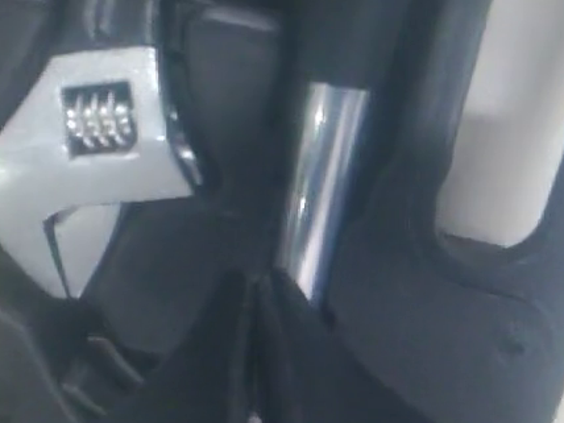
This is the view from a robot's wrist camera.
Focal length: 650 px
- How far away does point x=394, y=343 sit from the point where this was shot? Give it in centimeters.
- I'd estimate 14.5 centimeters.
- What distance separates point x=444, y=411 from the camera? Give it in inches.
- Around 5.8 inches.
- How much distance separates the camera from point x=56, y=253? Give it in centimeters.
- Roughly 14.9 centimeters.
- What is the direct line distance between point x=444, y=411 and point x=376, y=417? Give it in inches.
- I get 3.3 inches.
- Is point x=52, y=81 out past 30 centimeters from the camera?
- no
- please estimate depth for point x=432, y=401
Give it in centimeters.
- Roughly 14.7 centimeters.
